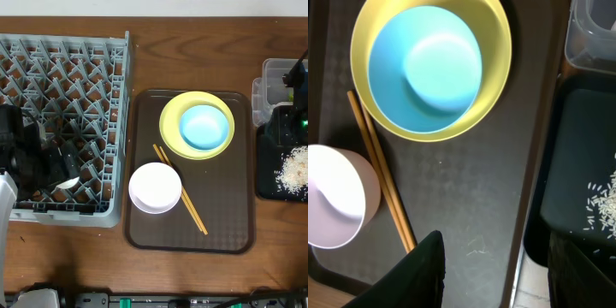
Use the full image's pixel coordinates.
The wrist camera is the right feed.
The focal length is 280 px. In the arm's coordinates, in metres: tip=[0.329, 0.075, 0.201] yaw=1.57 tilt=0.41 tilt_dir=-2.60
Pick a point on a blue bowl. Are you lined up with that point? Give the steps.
Blue bowl: at (427, 64)
Going straight down, the gripper lands at: (536, 171)
Error right in the picture ≈ -0.123 m
Error up in the picture ≈ 0.116 m
Picture right, in the arm's axes = (cos(yaw), sin(yaw)) = (cos(1.57), sin(1.57)) = (0.001, 1.000)
Picture up, in the arm's axes = (-sin(yaw), cos(yaw)) = (-1.000, 0.001)
Move = error right × picture right + error up × picture up = -0.123 × (0.001, 1.000) + 0.116 × (-1.000, 0.001) = (-0.116, -0.123) m
Goal = tip + move = (0.329, 0.075) + (-0.116, -0.123) = (0.213, -0.048) m
Distance to move = √((-0.116)² + (-0.123)²) = 0.169 m
Lined up (within 0.02 m)? 0.169 ≥ 0.02, so no
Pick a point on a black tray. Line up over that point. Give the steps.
Black tray: at (598, 128)
Going straight down, the gripper lands at: (536, 171)
Error right in the picture ≈ 0.061 m
Error up in the picture ≈ 0.046 m
Picture right, in the arm's axes = (cos(yaw), sin(yaw)) = (cos(1.57), sin(1.57)) = (0.001, 1.000)
Picture up, in the arm's axes = (-sin(yaw), cos(yaw)) = (-1.000, 0.001)
Move = error right × picture right + error up × picture up = 0.061 × (0.001, 1.000) + 0.046 × (-1.000, 0.001) = (-0.046, 0.061) m
Goal = tip + move = (0.329, 0.075) + (-0.046, 0.061) = (0.283, 0.136) m
Distance to move = √((-0.046)² + 0.061²) = 0.076 m
Lined up to begin with (within 0.02 m)? 0.076 ≥ 0.02, so no
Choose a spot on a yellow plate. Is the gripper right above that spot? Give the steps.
Yellow plate: at (491, 42)
Going straight down, the gripper lands at: (536, 171)
Error right in the picture ≈ -0.049 m
Error up in the picture ≈ 0.134 m
Picture right, in the arm's axes = (cos(yaw), sin(yaw)) = (cos(1.57), sin(1.57)) = (0.001, 1.000)
Picture up, in the arm's axes = (-sin(yaw), cos(yaw)) = (-1.000, 0.001)
Move = error right × picture right + error up × picture up = -0.049 × (0.001, 1.000) + 0.134 × (-1.000, 0.001) = (-0.134, -0.049) m
Goal = tip + move = (0.329, 0.075) + (-0.134, -0.049) = (0.195, 0.026) m
Distance to move = √((-0.134)² + (-0.049)²) = 0.143 m
Lined up (within 0.02 m)? 0.143 ≥ 0.02, so no
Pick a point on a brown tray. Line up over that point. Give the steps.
Brown tray: at (470, 197)
Going straight down, the gripper lands at: (536, 171)
Error right in the picture ≈ -0.075 m
Error up in the picture ≈ -0.033 m
Picture right, in the arm's axes = (cos(yaw), sin(yaw)) = (cos(1.57), sin(1.57)) = (0.001, 1.000)
Picture up, in the arm's axes = (-sin(yaw), cos(yaw)) = (-1.000, 0.001)
Move = error right × picture right + error up × picture up = -0.075 × (0.001, 1.000) + (-0.033) × (-1.000, 0.001) = (0.033, -0.075) m
Goal = tip + move = (0.329, 0.075) + (0.033, -0.075) = (0.362, 0.000) m
Distance to move = √(0.033² + (-0.075)²) = 0.082 m
Lined up to begin with (within 0.02 m)? 0.082 ≥ 0.02, so no
